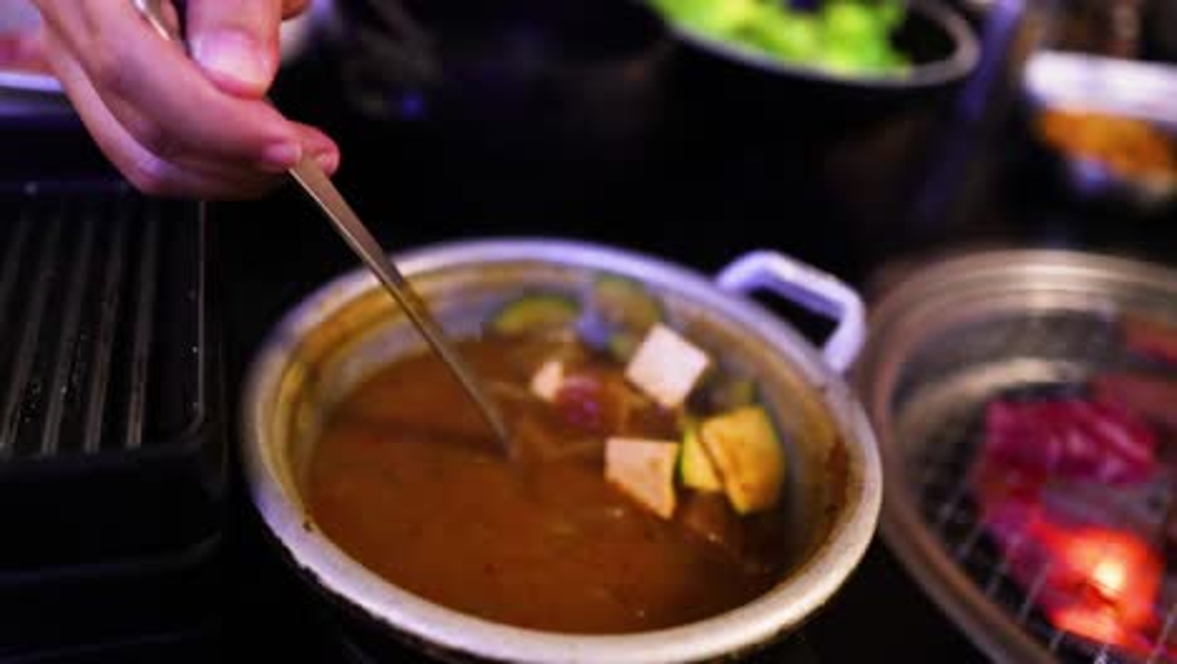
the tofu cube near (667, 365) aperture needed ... 19 millimetres
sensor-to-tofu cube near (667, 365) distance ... 365 millimetres
